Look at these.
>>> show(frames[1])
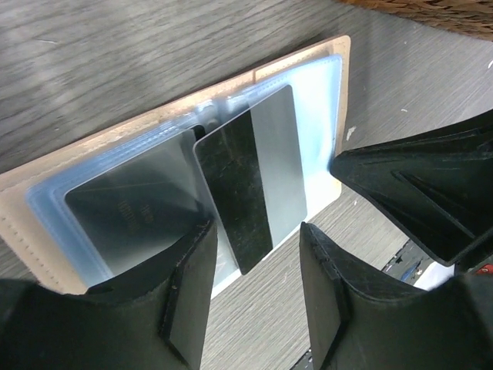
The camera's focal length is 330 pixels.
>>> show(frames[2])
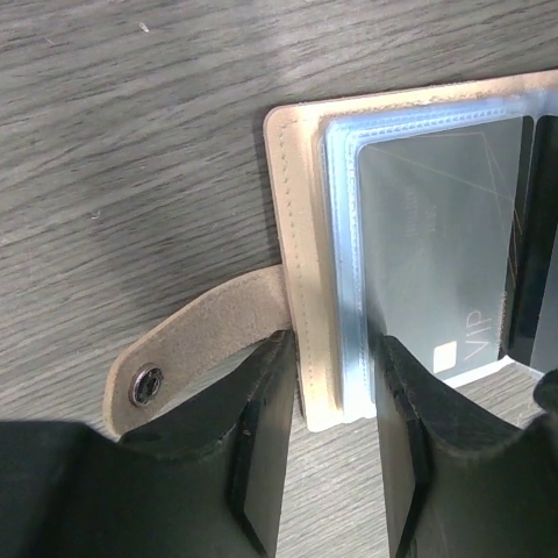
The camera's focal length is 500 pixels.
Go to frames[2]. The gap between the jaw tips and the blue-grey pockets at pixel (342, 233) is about 36 millimeters.
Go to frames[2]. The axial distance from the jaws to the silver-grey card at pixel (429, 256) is 17 millimeters.
